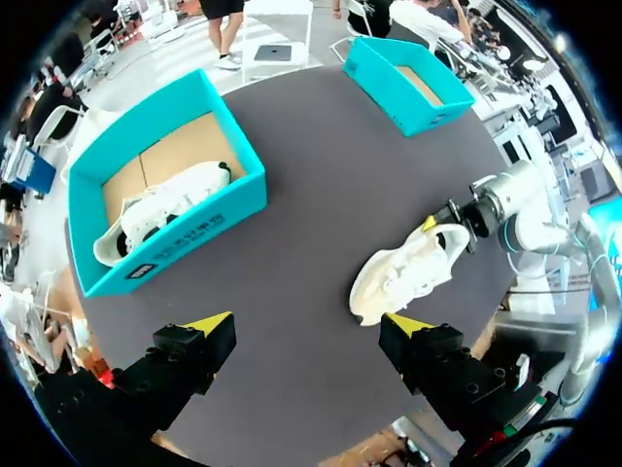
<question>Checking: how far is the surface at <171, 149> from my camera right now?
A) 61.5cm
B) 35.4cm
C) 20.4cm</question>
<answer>B) 35.4cm</answer>
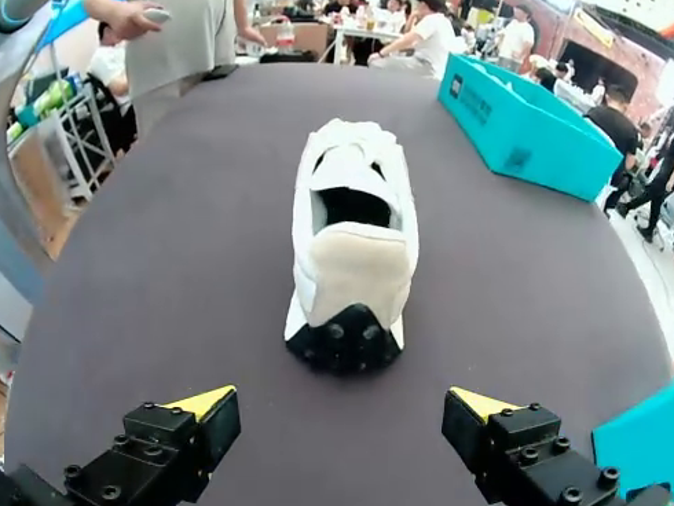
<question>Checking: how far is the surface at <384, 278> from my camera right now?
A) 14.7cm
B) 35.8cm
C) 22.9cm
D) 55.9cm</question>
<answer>A) 14.7cm</answer>
